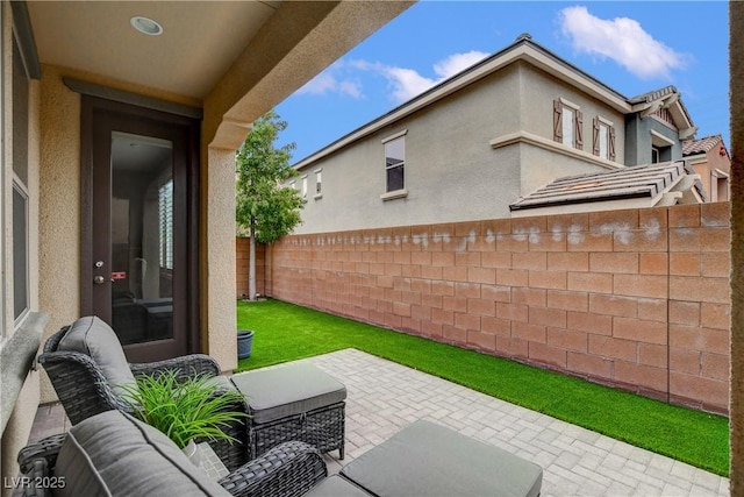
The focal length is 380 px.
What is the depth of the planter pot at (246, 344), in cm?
478.9
